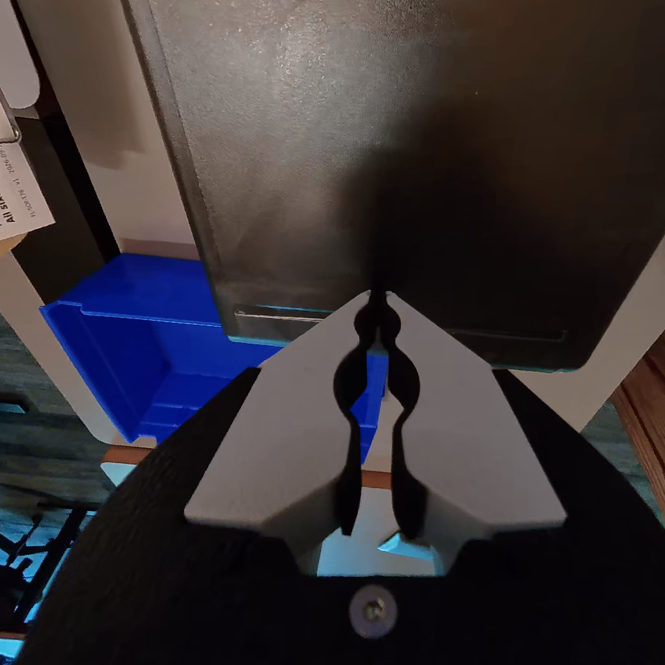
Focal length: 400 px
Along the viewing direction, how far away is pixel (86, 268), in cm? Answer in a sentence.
I'd say 45.8 cm.

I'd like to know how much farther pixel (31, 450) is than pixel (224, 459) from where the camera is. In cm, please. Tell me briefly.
Approximately 238.3 cm.

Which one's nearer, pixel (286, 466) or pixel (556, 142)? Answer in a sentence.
Pixel (286, 466) is nearer.

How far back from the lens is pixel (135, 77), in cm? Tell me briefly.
31.8 cm, roughly.

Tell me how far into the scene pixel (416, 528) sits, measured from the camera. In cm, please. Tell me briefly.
About 7.4 cm.

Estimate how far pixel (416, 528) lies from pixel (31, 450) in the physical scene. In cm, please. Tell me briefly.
Looks like 298.7 cm.

